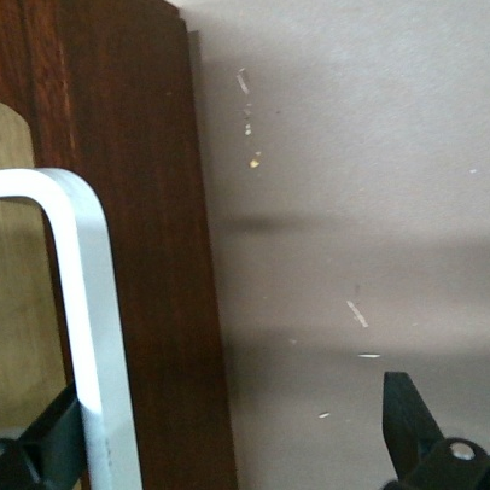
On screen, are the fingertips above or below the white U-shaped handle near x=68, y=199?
below
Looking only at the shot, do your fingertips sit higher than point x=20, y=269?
no
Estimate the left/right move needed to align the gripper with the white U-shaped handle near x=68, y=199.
0.046 meters left
